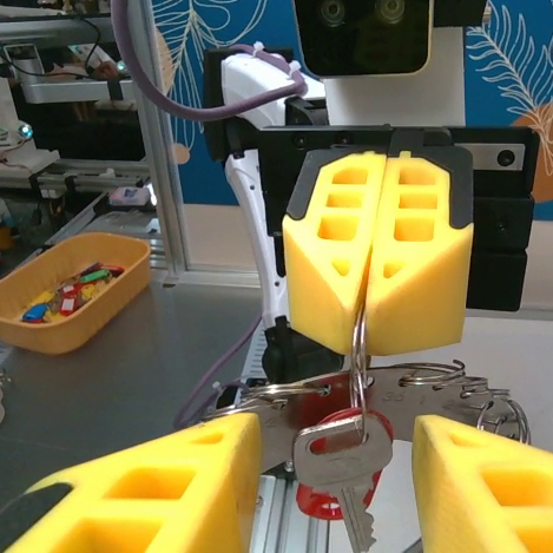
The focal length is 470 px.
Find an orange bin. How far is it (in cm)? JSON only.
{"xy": [5, 302], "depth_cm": 68.2}
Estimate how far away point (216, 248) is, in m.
0.825
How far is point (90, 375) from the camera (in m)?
0.616
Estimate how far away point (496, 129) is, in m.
0.162
